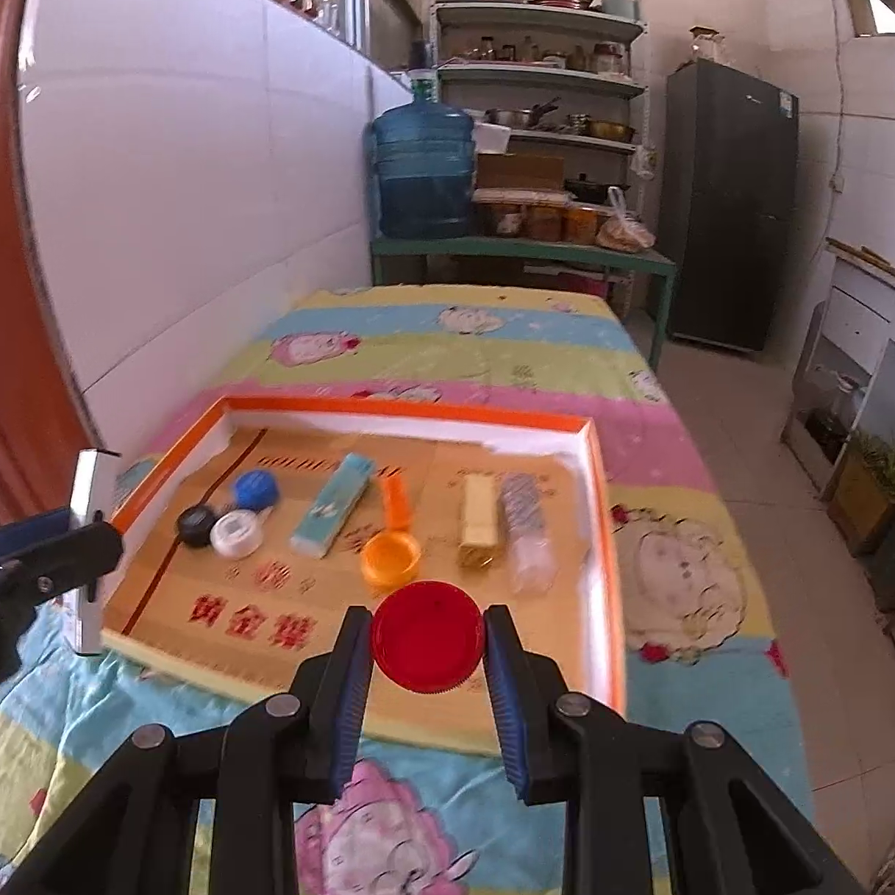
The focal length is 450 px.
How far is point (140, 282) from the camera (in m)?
0.340
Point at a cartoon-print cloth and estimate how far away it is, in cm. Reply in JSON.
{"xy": [428, 846], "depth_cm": 14.3}
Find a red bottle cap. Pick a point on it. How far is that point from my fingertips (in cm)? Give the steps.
Where the fingertips would meet: at (434, 625), depth ~ 12.9 cm
Red bottle cap: at (428, 626), depth ~ 11.7 cm
Ahead = object depth - fingertip depth = 11.7 - 12.9 = -1.2 cm
Right of the fingertips ~ -0.2 cm
Down from the fingertips ~ -0.3 cm
Straight-line distance = sqrt(ahead**2 + right**2 + down**2) = sqrt((-1.2)**2 + (-0.2)**2 + (-0.3)**2) = 1.3 cm
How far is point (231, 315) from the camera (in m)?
0.514
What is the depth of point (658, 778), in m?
0.064
